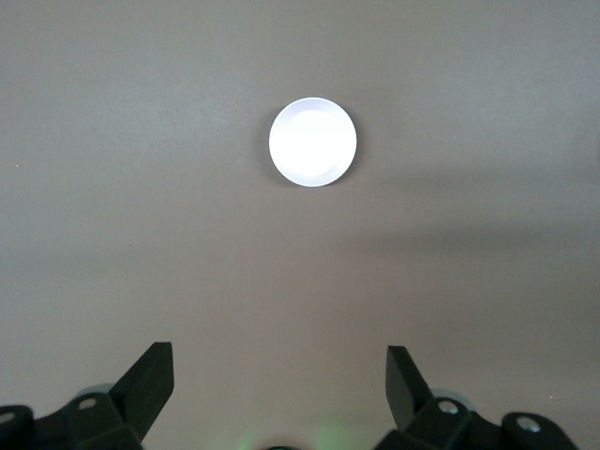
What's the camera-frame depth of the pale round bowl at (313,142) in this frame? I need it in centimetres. 53 centimetres.
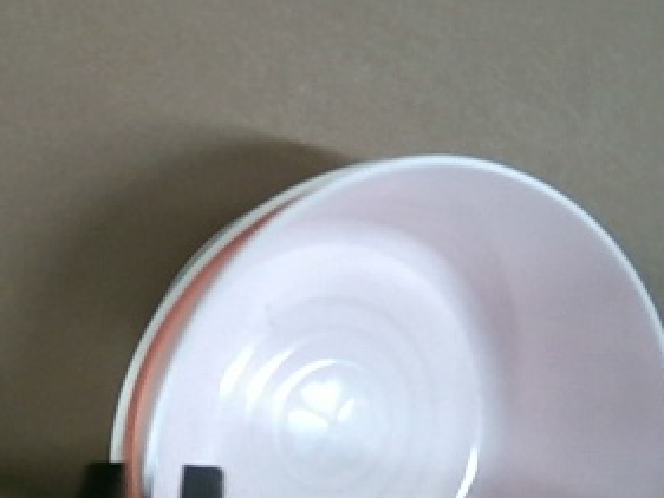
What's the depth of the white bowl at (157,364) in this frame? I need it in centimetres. 18 centimetres.
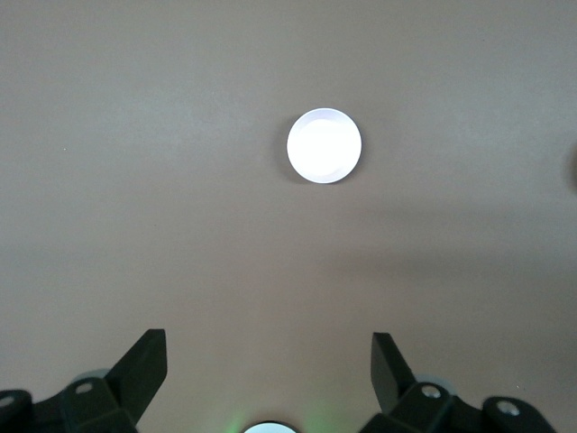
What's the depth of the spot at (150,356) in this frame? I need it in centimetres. 14 centimetres.
